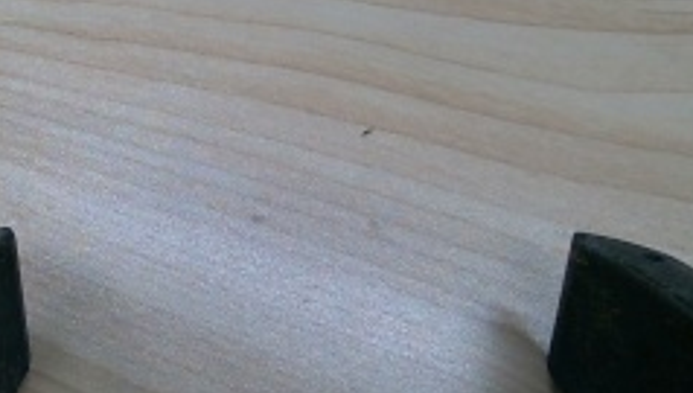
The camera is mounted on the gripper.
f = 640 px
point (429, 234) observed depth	0.11 m
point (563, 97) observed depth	0.14 m
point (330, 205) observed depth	0.11 m
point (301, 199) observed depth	0.11 m
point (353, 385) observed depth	0.10 m
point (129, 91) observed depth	0.12 m
